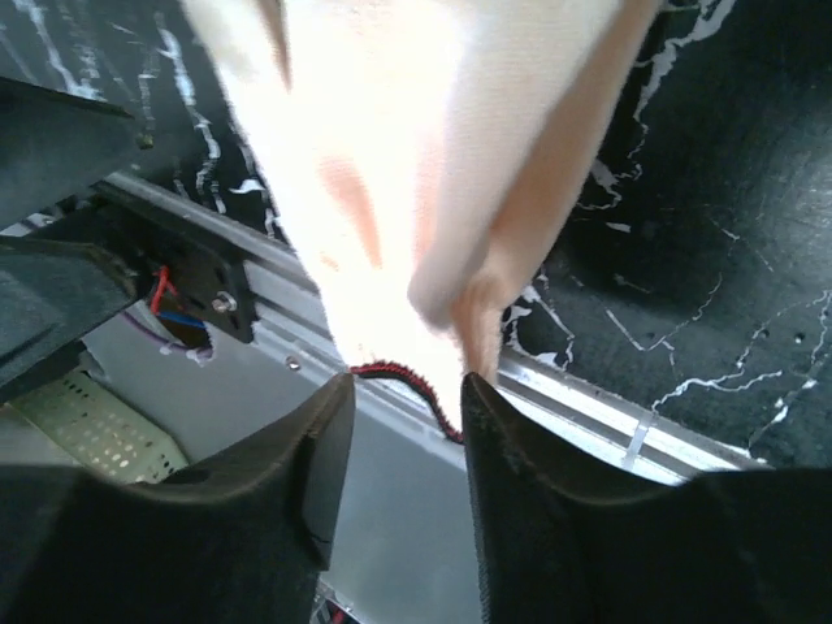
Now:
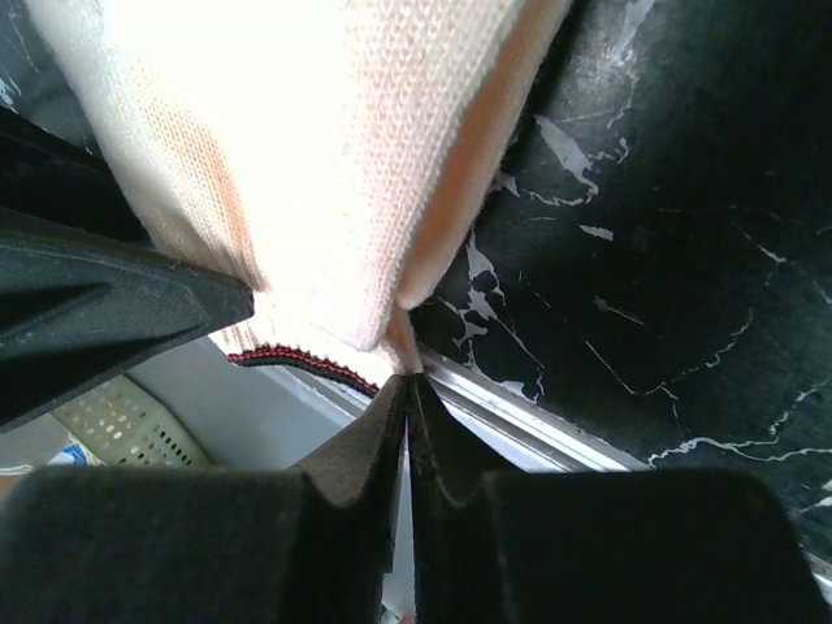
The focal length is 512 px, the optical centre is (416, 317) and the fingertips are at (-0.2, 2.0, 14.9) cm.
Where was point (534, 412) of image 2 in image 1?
[562, 379]
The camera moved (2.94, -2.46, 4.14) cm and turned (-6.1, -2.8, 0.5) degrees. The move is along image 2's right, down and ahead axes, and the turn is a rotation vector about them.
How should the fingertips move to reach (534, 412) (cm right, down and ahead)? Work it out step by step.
In image 1: (562, 379)
Lens distortion: small
Corrected for the turn = (562, 379) rotated by (6.1, 2.8, -0.5) degrees = (589, 323)
Parallax in y = 323 - 412 = -89 px
Pixels from centre = 323 - 317 = 6 px
Depth = (focal length · move down - pixels from centre · move ahead) / parallax = (512 · (-2.46) - 6 · 4.14) / (-89) = (-1259.52 - 24.84) / (-89) = -1284.36 / (-89) = 14.4 cm
Right of the camera = (x - centre x) · depth / focal length = (534 - 416) · 14.4 / 512 = 3.3 cm
Down from the camera = (y - centre y) · depth / focal length = (412 - 317) · 14.4 / 512 = 2.7 cm
Offset = (right, down, depth) - fingertips = (3.3, 2.7, 14.4) - (-0.2, 2.0, 14.9) = (3.5, 0.7, -0.5) cm
Between the fingers? maybe
